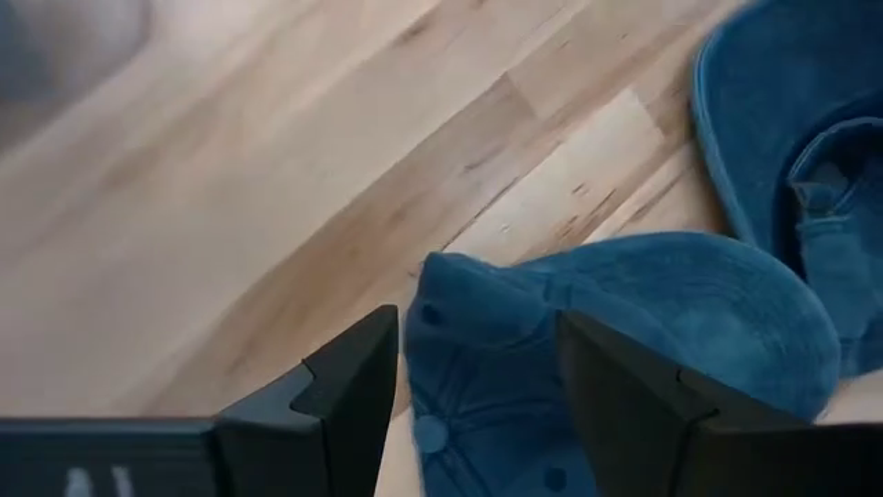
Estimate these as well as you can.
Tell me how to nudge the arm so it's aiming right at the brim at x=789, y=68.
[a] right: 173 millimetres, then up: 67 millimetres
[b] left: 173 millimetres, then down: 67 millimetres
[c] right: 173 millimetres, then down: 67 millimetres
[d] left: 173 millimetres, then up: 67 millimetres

a

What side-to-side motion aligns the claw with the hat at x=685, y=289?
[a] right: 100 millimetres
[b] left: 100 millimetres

a

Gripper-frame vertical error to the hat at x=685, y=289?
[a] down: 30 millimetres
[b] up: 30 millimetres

a

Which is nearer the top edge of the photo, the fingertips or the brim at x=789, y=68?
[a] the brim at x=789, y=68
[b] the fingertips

a

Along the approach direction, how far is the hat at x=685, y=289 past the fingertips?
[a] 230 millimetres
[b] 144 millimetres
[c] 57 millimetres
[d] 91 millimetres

d

